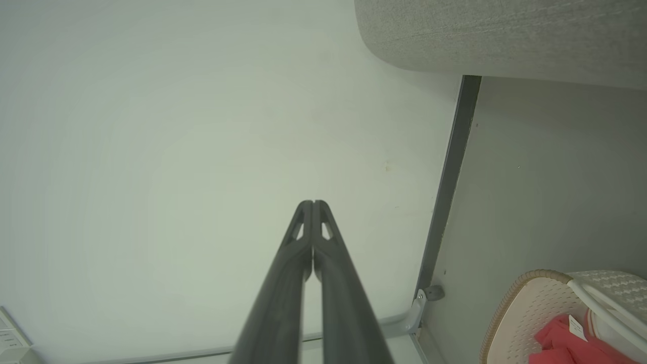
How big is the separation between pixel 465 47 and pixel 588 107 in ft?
1.11

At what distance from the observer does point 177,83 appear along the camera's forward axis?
18.92 inches

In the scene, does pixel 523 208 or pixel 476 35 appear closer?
pixel 476 35

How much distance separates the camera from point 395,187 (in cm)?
68.5

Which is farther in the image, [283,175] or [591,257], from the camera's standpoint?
[283,175]

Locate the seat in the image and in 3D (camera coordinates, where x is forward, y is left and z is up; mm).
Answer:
(505,35), at (169, -127, 117)

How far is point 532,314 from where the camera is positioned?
413 millimetres

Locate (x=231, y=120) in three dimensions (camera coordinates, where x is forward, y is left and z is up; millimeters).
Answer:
(533, 201, 175)

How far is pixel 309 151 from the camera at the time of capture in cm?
59.6

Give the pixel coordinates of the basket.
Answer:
(530,308)

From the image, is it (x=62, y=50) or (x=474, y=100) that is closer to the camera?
(x=62, y=50)

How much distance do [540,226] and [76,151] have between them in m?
0.96

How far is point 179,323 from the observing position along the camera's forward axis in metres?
0.79

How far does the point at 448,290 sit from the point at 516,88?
1.989 feet

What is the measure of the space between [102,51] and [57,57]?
0.08 meters

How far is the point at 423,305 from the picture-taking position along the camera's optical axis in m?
0.85

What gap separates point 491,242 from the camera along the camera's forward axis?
61.0cm

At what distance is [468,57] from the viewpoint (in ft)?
0.75

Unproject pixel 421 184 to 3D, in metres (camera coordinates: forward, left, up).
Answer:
(0.694, -0.270, 0.049)
